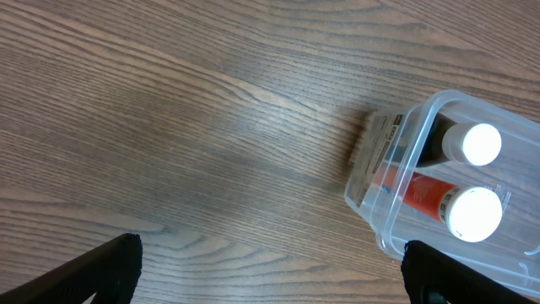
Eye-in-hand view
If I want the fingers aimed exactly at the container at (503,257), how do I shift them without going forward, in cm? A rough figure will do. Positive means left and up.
[-30, -20]

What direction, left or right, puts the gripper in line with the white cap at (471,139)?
right

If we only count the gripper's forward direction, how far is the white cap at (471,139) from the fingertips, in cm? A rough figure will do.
10

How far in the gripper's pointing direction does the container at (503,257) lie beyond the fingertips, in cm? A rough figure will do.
18

